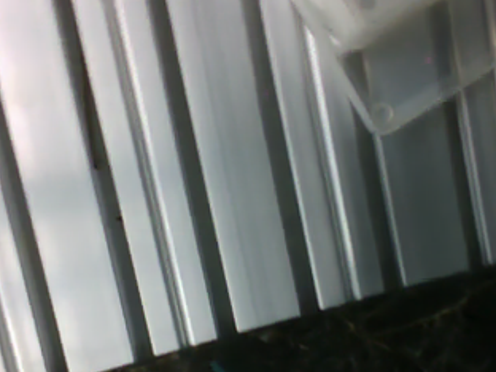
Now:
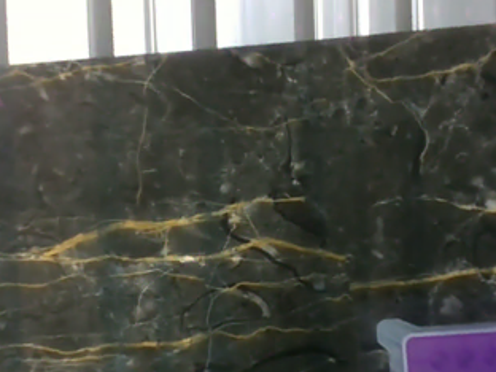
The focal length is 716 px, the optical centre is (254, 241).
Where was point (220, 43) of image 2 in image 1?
[239, 330]
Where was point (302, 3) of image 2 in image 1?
[302, 283]
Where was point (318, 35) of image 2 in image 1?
[320, 307]
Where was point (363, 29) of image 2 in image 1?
[357, 296]
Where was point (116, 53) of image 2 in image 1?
[156, 354]
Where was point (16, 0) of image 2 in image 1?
[66, 327]
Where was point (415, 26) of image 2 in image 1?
[401, 285]
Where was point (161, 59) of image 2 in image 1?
[192, 351]
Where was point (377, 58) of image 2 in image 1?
[371, 316]
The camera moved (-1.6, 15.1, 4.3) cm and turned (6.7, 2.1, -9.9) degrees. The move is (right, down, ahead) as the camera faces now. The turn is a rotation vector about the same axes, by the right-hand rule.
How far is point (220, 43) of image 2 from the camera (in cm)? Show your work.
In image 1: (239, 330)
Lens distortion: small
With the camera's turn undone = (239, 330) rotated by (-6.7, -2.1, 9.9) degrees = (189, 410)
Disparity in y = 410 - 43 = 367 px
Pixels from centre = 410 - 241 = 169 px
Depth = (focal length × move down - pixels from centre × move ahead) / disparity = (716 × 15.1 - 169 × 4.3) / 367 = (10811.6 - 726.7) / 367 = 10084.9 / 367 = 27.5 cm
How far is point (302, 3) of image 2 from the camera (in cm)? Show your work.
In image 1: (302, 283)
Lens distortion: small
With the camera's turn undone = (302, 283) rotated by (-6.7, -2.1, 9.9) degrees = (261, 373)
Disparity in y = 373 - 3 = 370 px
Pixels from centre = 373 - 241 = 132 px
Depth = (focal length × move down - pixels from centre × move ahead) / disparity = (716 × 15.1 - 132 × 4.3) / 370 = (10811.6 - 567.6) / 370 = 10244 / 370 = 27.7 cm
